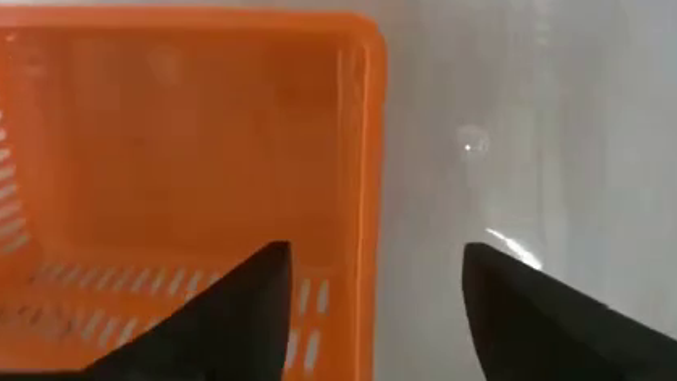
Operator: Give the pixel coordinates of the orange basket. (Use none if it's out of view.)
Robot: (x=117, y=184)
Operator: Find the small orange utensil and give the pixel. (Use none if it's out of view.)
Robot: none
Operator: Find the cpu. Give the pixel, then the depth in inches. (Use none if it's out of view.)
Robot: none
